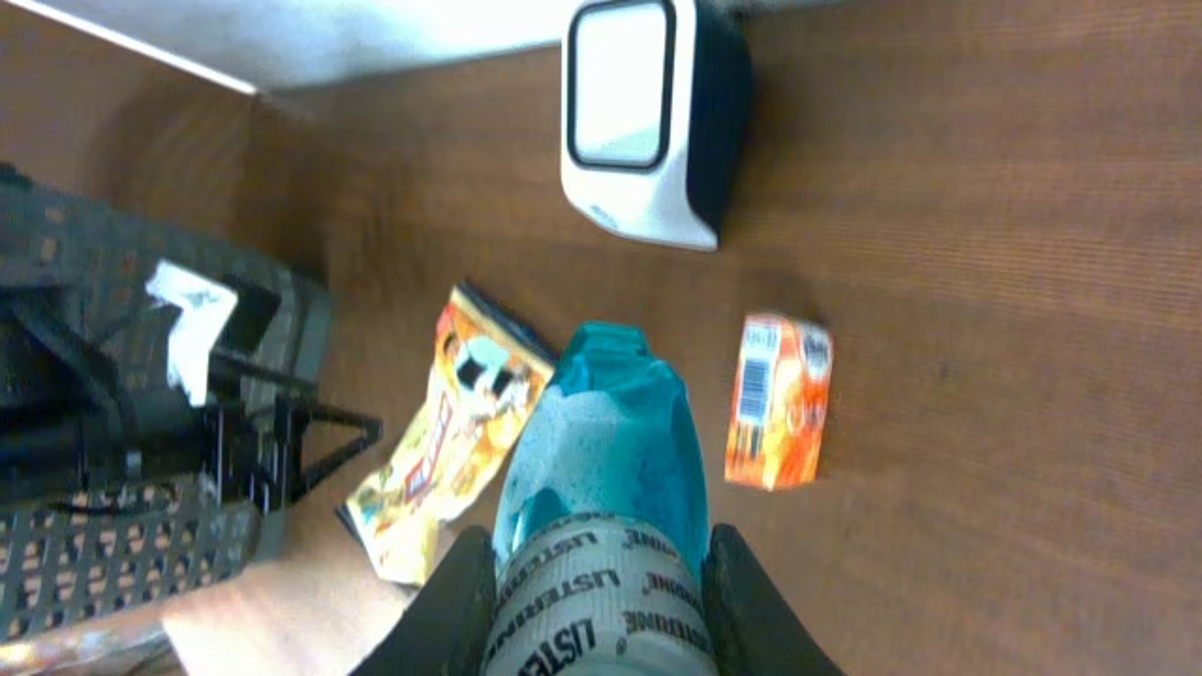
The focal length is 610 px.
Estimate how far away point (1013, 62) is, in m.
0.264
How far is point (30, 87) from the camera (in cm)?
74.6
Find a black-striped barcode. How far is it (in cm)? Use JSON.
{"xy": [754, 395], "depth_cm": 27.1}
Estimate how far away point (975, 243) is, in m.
0.266
